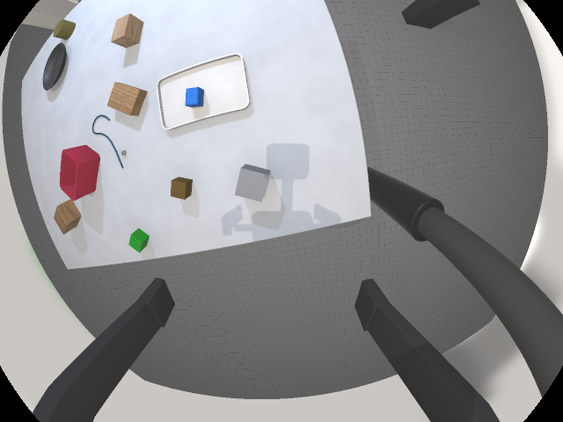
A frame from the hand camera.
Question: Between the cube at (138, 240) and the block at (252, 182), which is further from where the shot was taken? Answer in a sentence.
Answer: For the block at (252, 182) versus the cube at (138, 240), the deeper object is the cube.

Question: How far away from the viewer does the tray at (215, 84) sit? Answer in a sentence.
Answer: The distance between the lens and the tray at (215, 84) is 0.242 meters.

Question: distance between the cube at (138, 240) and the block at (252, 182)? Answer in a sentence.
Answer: The segment joining the cube at (138, 240) and the block at (252, 182) has a length of 0.255 meters.

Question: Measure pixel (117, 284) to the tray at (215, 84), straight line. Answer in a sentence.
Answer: Measured point to point, pixel (117, 284) and the tray at (215, 84) are 2.381 meters apart.

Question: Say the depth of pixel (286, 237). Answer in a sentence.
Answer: In this image, the depth of pixel (286, 237) is roughly 1.325 meters.

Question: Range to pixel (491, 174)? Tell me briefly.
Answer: The distance from the camera to pixel (491, 174) is 1.120 meters.

